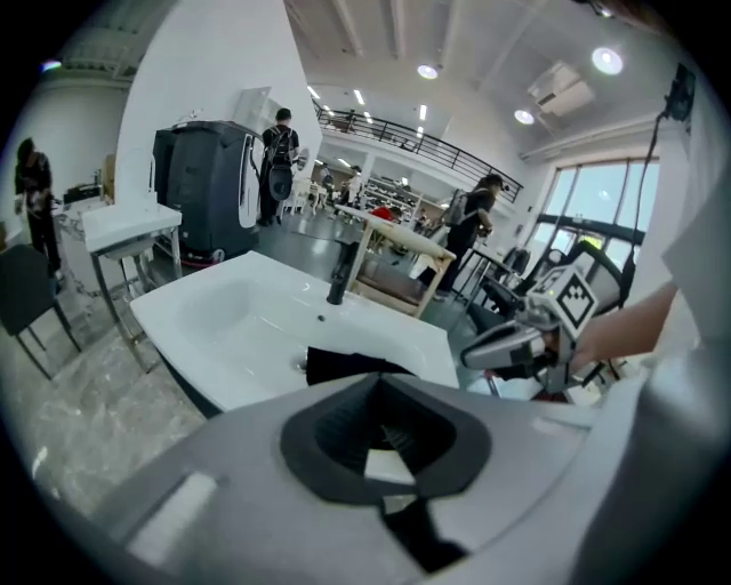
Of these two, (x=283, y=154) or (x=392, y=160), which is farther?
(x=392, y=160)

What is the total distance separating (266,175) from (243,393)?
2780 millimetres

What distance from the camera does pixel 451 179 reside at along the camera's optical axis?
4.415 meters

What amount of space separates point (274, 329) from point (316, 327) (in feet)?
0.411

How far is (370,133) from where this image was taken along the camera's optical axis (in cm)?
426.6

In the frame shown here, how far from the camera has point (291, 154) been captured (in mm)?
1853

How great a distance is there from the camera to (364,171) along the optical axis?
474.7cm

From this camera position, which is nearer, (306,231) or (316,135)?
(306,231)

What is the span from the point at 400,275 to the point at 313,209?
372.9 cm

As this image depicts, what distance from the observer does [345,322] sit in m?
0.428

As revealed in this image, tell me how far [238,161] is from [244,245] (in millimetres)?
710

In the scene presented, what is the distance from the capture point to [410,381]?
95mm

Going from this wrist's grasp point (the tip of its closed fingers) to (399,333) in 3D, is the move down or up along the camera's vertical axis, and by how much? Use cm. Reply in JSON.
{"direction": "down", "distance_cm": 6.1}

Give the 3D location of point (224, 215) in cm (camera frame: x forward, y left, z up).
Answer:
(100.1, 113.3, 56.3)

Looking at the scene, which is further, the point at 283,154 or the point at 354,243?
the point at 283,154

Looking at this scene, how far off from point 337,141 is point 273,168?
3777 millimetres

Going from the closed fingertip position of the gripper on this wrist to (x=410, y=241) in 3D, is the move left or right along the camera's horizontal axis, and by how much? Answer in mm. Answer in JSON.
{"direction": "right", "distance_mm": 122}

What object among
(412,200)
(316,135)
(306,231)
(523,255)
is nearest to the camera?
(306,231)

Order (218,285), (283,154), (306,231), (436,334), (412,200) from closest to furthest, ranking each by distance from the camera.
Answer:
1. (218,285)
2. (436,334)
3. (283,154)
4. (306,231)
5. (412,200)

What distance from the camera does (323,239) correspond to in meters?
2.627

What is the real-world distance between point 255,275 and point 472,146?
637.1 centimetres

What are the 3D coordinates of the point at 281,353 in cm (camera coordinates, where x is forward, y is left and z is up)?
(38.9, 23.4, -16.0)

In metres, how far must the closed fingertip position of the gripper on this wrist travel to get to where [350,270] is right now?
0.343

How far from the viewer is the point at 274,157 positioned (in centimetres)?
180.0

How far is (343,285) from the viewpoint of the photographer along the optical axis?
1.448ft

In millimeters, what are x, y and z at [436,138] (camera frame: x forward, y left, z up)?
(4008, -1833, 4503)

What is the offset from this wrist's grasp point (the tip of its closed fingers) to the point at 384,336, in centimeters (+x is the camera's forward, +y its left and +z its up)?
(31.7, -1.6, -6.4)
